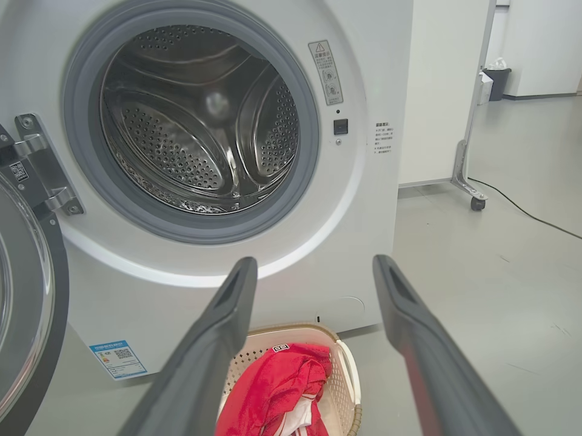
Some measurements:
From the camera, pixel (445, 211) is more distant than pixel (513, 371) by fifty-four centimetres.
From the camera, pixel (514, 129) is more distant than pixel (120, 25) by one hundred fifty-six centimetres.
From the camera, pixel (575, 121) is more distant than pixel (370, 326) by one hundred thirty-one centimetres.
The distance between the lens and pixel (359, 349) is sixty-one centimetres.
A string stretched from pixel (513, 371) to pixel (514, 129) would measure one hundred ninety-four centimetres.
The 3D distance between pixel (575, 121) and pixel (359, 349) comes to two hundred fifty-two centimetres.
